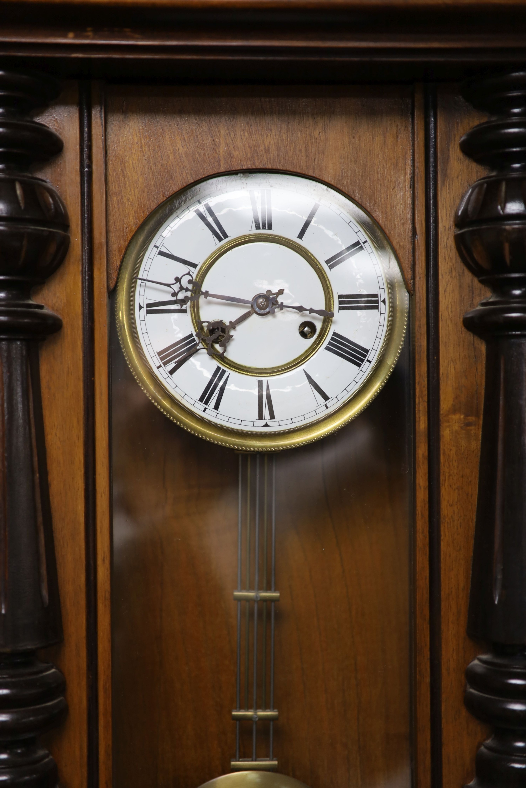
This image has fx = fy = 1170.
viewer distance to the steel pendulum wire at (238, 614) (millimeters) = 758
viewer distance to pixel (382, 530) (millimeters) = 757
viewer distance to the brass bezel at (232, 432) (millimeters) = 742
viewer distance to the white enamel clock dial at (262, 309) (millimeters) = 740
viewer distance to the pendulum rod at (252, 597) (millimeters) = 757
